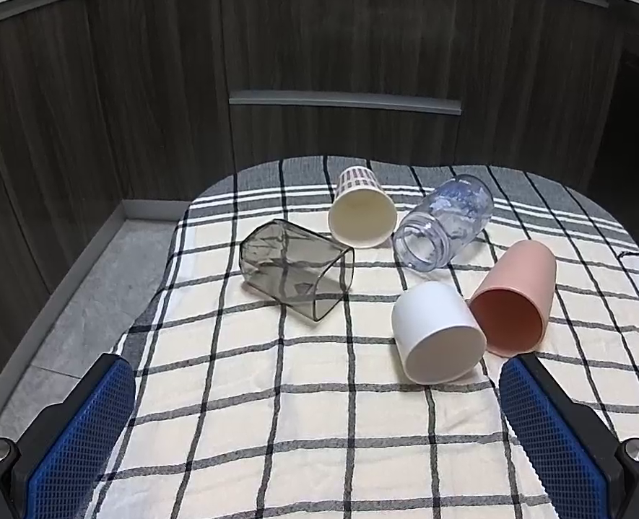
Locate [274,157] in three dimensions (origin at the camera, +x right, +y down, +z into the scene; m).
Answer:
(-0.124, -0.276, 1.186)

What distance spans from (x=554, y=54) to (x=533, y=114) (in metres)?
0.17

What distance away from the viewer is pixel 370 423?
0.33m

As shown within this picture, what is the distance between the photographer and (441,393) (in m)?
0.35

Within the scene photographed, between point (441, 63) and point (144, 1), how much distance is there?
2.505ft

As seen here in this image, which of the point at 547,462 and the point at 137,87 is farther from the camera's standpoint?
the point at 137,87

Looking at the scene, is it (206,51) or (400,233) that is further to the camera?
(206,51)

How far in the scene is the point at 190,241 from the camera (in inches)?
20.00

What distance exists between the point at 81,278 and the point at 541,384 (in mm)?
1264

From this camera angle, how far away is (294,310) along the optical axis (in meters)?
0.41

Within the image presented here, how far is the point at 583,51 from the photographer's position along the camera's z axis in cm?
88.7

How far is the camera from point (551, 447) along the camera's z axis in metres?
0.08

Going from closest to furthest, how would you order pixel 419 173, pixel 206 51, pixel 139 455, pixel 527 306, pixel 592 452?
1. pixel 592 452
2. pixel 139 455
3. pixel 527 306
4. pixel 419 173
5. pixel 206 51

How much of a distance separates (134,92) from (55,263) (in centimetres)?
50.9

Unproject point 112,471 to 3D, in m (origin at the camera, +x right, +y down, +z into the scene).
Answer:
(-0.152, 0.161, 0.279)

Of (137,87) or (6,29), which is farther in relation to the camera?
(137,87)

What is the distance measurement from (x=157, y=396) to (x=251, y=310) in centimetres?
12.6

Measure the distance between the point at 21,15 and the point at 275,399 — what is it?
95.1 centimetres

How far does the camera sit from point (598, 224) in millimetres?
540

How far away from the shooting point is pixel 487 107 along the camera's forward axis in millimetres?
1030

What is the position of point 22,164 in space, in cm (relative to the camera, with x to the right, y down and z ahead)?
(-66.5, -20.3, 81.9)

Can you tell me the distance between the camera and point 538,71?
94.5cm

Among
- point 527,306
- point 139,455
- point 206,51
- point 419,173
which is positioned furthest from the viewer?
point 206,51
